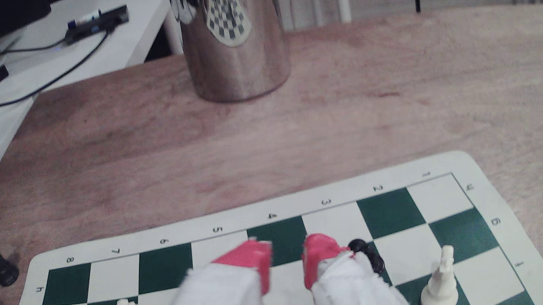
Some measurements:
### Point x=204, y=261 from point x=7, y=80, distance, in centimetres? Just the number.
55.4

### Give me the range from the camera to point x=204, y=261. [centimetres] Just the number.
28.3

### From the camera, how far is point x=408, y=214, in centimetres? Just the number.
28.7

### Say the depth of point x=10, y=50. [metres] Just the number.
0.779

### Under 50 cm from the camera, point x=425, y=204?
yes

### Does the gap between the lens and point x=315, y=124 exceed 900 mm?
no

